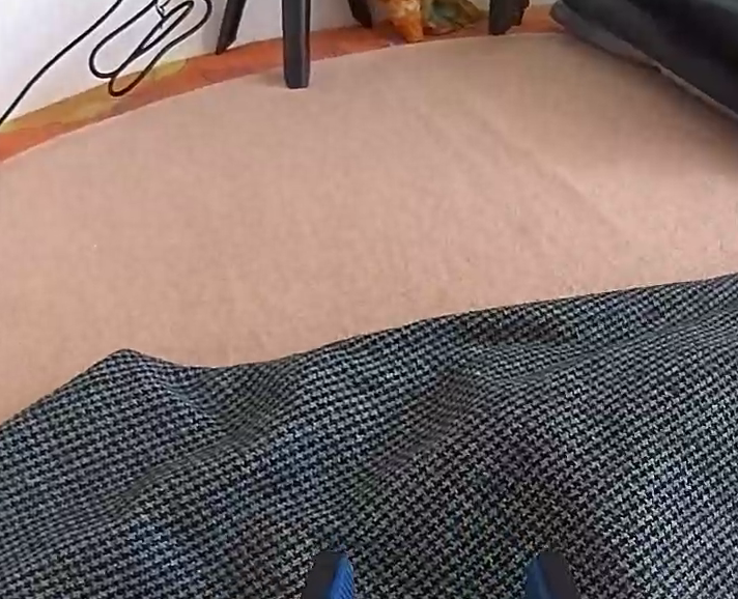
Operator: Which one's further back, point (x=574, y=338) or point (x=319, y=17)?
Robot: Point (x=319, y=17).
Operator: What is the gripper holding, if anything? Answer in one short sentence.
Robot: The gripper is not holding anything; its fingers are apart and empty.
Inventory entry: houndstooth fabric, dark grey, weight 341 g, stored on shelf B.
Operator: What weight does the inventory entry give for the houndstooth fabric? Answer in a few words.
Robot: 341 g
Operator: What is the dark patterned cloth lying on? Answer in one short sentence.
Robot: The cloth is lying on a pinkish-beige, carpet-like surface.
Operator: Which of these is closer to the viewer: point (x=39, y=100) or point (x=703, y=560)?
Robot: Point (x=703, y=560).
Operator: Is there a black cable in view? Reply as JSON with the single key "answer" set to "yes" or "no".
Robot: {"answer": "yes"}
